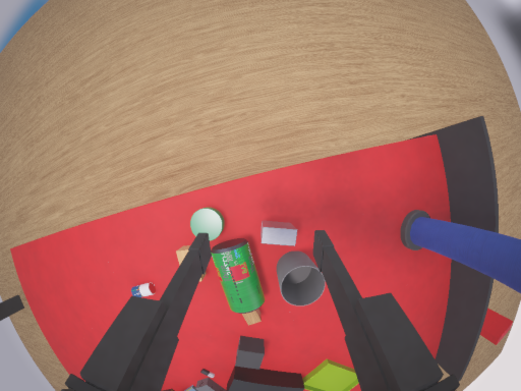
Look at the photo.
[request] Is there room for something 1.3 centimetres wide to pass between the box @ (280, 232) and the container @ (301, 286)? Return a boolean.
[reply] True
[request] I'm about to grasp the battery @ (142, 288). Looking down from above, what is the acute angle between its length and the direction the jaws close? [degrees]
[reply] Approximately 19 deg.
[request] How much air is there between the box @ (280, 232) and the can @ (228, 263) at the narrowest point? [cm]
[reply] Approximately 2.2 centimetres.
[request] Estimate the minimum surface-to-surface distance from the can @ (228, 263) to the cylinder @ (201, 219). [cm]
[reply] Approximately 1.0 centimetres.
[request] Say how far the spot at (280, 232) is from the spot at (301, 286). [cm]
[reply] Approximately 13.4 centimetres.
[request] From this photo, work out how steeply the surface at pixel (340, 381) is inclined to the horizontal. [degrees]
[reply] Approximately 0 deg.
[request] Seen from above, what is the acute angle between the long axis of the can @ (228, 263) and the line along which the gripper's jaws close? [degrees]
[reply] Approximately 77 deg.
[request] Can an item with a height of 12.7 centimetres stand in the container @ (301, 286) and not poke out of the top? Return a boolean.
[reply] False
